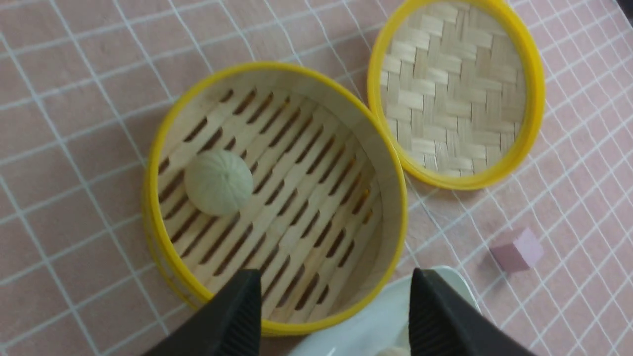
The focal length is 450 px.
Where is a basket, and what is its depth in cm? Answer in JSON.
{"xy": [317, 229], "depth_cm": 39.8}
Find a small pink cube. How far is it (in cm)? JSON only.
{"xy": [517, 251], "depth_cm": 48.5}
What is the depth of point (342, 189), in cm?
42.2
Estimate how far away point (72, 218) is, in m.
0.340
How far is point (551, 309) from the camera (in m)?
0.526
